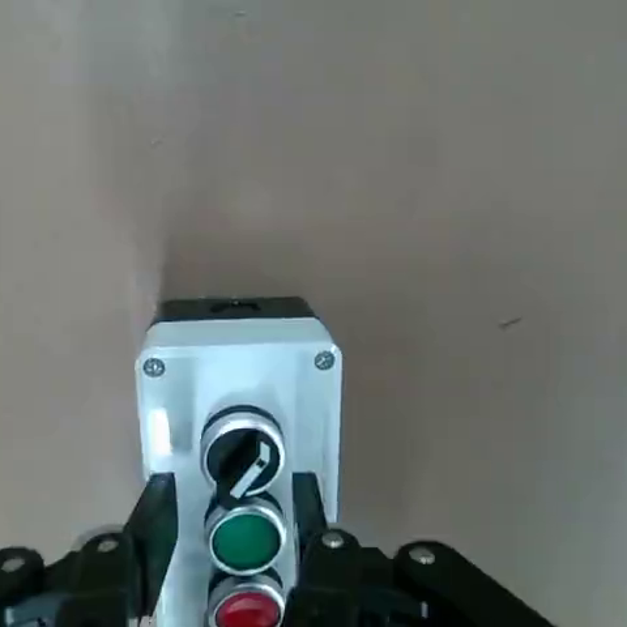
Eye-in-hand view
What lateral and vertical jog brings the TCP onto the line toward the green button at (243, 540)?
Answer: right: 0.1cm, then down: 2.5cm
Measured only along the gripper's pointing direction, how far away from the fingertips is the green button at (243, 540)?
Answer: 1.6cm
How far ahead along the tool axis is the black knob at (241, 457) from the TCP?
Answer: 0.7cm
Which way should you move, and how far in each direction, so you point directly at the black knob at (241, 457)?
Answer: right: 0.1cm, then up: 0.8cm
